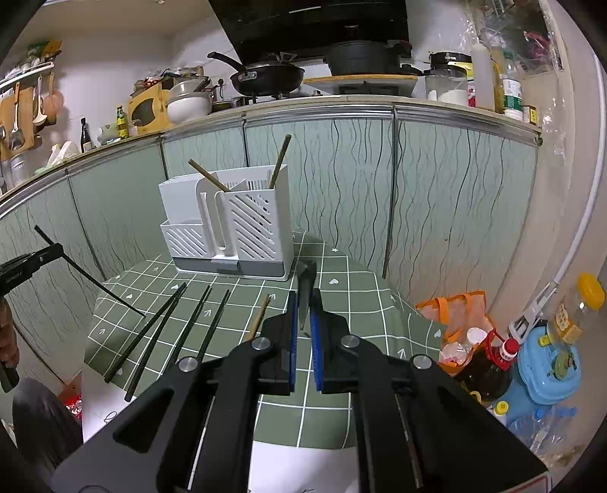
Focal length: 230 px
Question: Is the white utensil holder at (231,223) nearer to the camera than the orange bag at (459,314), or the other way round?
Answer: white utensil holder

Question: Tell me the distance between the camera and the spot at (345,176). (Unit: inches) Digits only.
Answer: 24.3

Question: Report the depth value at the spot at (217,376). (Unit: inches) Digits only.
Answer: 2.7

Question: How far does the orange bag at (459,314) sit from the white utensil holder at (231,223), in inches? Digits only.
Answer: 24.4

